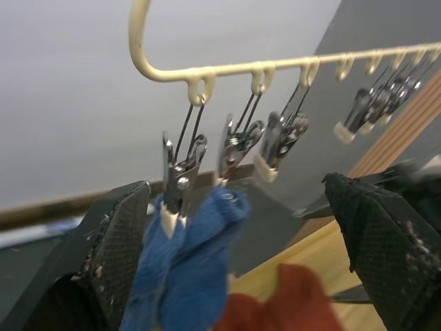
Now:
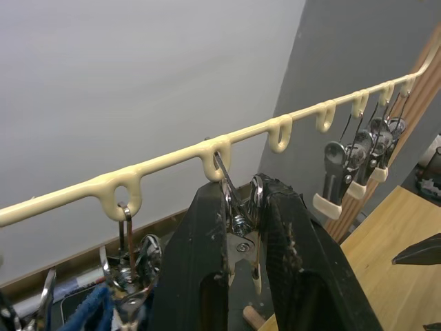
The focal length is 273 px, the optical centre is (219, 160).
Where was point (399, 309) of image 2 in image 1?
hidden
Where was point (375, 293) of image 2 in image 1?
hidden
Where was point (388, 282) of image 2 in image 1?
hidden
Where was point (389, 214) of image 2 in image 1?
hidden
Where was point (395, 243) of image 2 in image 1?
hidden
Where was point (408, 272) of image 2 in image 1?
hidden
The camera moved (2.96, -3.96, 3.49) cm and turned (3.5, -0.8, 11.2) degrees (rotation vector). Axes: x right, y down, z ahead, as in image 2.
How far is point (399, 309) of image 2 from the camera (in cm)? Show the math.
Match in image 1: hidden, so can't triangulate
Depth ≈ 32.4 cm
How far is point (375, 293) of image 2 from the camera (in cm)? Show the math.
Match in image 1: hidden, so can't triangulate
Depth ≈ 33.7 cm
